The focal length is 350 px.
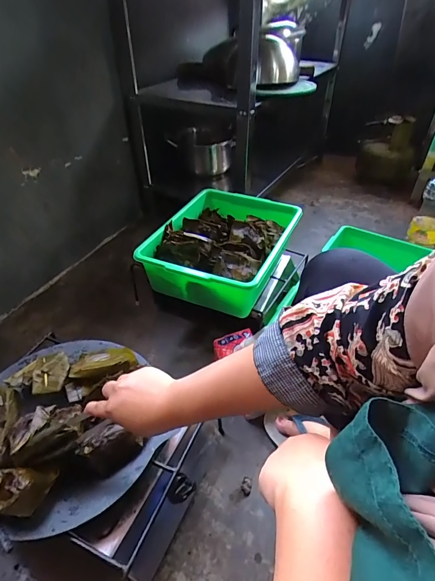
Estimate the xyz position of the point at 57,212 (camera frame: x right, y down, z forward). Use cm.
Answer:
(-52.5, -25.8, 113.8)

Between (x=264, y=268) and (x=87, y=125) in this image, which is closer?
(x=264, y=268)

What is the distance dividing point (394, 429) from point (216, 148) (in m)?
1.328

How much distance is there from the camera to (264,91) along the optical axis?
1198 mm

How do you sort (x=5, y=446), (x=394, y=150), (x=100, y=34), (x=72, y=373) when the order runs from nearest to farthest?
(x=5, y=446)
(x=72, y=373)
(x=100, y=34)
(x=394, y=150)

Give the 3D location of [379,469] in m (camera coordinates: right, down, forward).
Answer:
(0.092, 0.102, 0.196)

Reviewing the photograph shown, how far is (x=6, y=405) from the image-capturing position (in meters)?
0.556

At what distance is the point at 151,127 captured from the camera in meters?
1.328

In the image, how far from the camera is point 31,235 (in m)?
1.054

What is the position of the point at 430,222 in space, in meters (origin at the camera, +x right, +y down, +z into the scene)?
(0.749, -0.239, 1.218)

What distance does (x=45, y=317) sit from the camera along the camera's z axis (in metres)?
1.054

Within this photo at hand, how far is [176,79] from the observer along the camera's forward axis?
134.1cm

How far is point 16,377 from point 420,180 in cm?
169.9

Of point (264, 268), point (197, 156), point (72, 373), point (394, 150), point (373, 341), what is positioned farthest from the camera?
point (394, 150)

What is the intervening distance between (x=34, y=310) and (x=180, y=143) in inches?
33.35

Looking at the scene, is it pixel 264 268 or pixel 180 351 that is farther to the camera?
pixel 180 351

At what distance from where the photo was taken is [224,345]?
2.774 ft

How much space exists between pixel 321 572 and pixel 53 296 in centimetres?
109.4

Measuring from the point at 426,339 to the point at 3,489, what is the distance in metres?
0.569

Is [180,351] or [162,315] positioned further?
[162,315]

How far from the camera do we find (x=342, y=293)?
396 mm

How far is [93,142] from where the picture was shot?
117.3cm

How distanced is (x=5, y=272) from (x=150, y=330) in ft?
1.448
